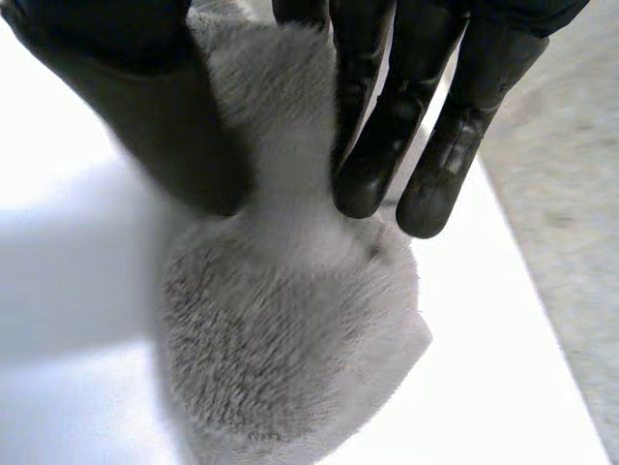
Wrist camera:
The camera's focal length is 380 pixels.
camera depth of pixel (25,325) - 23.0 cm
depth of pixel (114,376) - 24.6 cm
foreground pick, pixel (565,68) vs pixel (59,154) - pixel (59,154)
